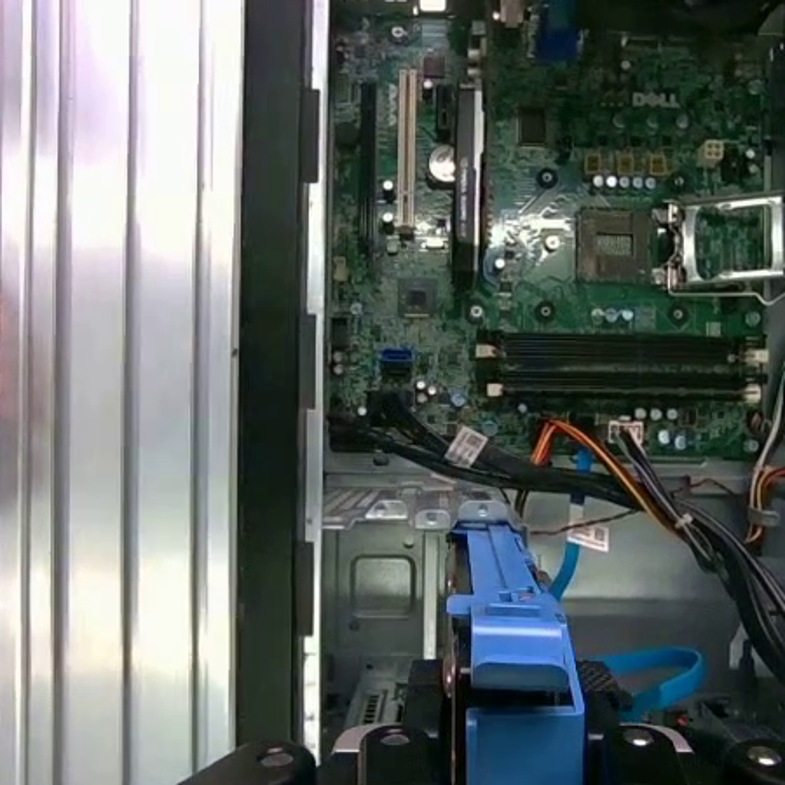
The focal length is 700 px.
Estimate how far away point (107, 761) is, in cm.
39.8
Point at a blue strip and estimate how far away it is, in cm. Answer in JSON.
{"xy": [682, 684], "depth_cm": 23.0}
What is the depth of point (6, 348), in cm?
39.6
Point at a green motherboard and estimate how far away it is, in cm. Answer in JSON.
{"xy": [505, 166], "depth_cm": 38.8}
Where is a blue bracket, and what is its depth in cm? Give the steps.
Position in the image: (524, 749)
Edge pixels: (472, 685), (576, 676)
Size in the image = sqrt((576 - 472)^2 + (685 - 676)^2) = 104 px
Physical size ≈ 1.9 cm
Depth = focal length * physical size / size in the image = 700 * 1.9 / 104 = 12.8 cm
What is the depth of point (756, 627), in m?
0.293
